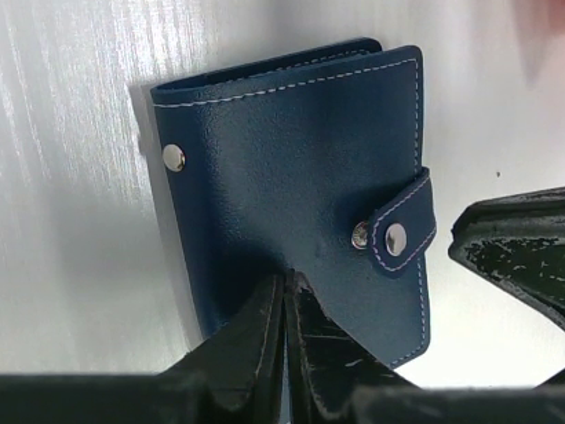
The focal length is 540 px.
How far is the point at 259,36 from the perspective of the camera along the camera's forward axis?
14.0 centimetres

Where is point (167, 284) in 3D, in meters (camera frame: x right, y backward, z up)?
(-0.031, -0.144, -0.019)

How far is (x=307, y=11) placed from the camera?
14.6cm

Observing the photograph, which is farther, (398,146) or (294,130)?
(398,146)

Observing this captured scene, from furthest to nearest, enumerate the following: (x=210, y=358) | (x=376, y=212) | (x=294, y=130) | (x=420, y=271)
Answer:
(x=420, y=271), (x=376, y=212), (x=294, y=130), (x=210, y=358)

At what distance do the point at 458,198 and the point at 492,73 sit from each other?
4.8 cm

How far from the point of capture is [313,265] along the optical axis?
6.03 inches

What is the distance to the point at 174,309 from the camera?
0.147 meters

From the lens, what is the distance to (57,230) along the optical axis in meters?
0.124

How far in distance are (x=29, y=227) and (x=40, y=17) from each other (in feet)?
0.149

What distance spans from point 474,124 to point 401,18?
0.181 feet

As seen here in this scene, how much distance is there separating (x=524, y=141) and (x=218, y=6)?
14.6 cm

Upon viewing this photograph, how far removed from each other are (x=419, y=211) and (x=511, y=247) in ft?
0.151

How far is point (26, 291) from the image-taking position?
12.3cm

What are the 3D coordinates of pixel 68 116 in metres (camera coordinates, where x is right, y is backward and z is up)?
(-0.047, -0.119, 0.021)

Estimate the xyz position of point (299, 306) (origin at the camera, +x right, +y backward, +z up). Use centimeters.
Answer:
(0.4, -11.4, -2.0)

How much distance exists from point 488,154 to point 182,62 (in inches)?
5.17

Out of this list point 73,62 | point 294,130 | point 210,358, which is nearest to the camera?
point 210,358

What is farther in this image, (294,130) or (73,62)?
(294,130)

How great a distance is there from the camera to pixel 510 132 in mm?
213

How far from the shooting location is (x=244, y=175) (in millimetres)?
133

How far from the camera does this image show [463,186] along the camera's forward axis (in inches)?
8.08

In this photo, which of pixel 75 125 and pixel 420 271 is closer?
pixel 75 125
